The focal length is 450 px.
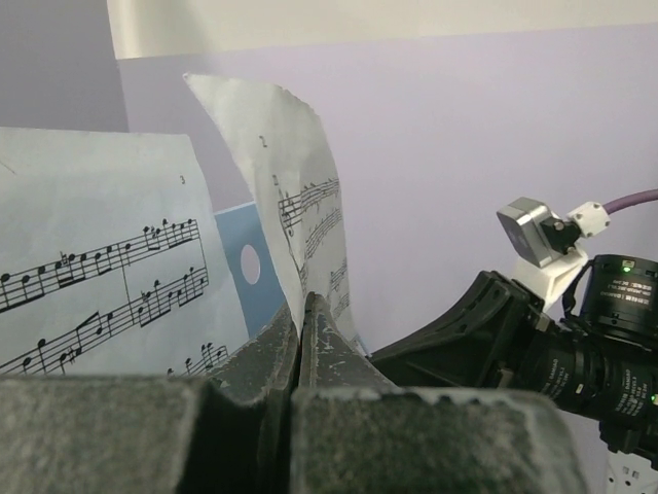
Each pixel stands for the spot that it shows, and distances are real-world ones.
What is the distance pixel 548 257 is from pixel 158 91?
2.462ft

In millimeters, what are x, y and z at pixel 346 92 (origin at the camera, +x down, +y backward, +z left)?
(-264, -758, -30)

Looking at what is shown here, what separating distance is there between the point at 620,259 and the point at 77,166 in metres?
0.347

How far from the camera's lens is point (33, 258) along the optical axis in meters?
0.117

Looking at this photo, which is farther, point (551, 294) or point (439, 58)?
point (439, 58)

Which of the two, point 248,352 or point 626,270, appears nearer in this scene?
point 248,352

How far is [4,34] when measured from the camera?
61.6 cm

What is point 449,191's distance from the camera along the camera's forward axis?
75.3 cm

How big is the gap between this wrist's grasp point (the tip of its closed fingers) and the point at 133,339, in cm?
6.0

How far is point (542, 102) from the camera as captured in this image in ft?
2.329

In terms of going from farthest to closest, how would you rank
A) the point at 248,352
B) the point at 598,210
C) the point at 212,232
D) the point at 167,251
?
the point at 598,210 → the point at 212,232 → the point at 167,251 → the point at 248,352

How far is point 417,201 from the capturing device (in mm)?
764

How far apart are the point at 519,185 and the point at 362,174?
0.262 metres

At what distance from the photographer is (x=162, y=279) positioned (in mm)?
164

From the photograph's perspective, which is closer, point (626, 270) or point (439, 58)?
point (626, 270)

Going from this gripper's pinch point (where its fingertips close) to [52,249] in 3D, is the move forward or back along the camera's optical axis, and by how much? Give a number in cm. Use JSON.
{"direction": "back", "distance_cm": 2.6}

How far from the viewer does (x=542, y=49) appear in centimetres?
70.0

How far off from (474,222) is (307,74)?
0.382 meters

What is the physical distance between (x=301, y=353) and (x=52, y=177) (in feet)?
0.295

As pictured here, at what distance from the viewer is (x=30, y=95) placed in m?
0.650

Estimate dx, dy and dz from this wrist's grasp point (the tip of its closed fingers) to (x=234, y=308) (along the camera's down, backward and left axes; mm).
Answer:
(10, -57, 37)

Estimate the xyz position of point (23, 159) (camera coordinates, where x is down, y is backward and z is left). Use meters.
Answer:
(-0.023, -0.117, 0.082)

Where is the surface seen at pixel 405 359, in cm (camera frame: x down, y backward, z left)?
(8.0, -31.4, -5.4)

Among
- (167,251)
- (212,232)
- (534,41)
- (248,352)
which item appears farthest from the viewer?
(534,41)

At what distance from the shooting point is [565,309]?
327 mm

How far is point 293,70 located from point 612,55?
0.508 metres

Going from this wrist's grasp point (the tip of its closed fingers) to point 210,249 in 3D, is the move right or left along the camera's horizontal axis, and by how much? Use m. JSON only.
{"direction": "left", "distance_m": 0.046}
